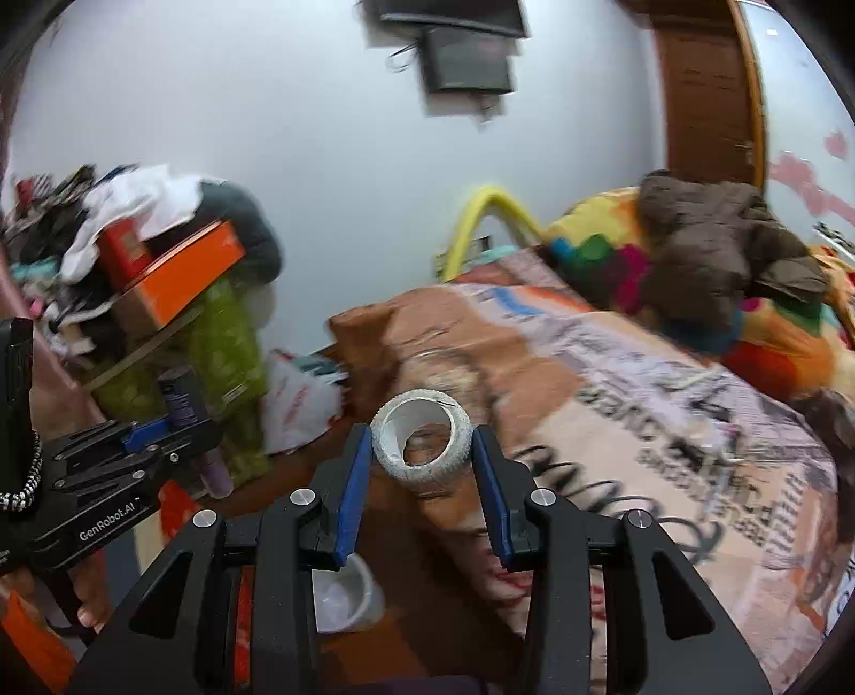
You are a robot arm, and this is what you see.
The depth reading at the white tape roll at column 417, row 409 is 126 millimetres.
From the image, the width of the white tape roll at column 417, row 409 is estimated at 38 millimetres.
